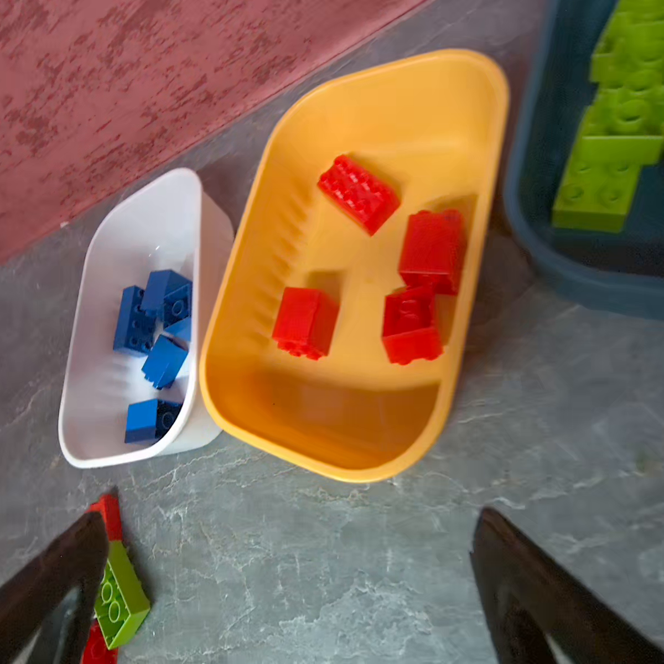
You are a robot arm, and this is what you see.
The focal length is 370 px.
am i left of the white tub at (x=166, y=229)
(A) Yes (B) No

B

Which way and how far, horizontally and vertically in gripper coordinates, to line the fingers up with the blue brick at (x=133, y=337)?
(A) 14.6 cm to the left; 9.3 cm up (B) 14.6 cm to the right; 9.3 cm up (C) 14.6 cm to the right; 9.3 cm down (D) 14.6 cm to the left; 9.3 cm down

D

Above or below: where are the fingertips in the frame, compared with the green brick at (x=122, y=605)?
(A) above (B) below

A

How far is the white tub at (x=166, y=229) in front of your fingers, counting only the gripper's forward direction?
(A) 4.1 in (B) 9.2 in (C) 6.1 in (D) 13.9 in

D

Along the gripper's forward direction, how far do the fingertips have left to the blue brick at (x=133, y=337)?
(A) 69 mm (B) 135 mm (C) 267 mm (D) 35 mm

C

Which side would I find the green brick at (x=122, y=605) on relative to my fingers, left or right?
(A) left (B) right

A

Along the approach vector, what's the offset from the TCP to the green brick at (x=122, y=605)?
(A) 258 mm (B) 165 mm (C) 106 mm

C

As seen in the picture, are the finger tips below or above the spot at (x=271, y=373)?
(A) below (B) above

A

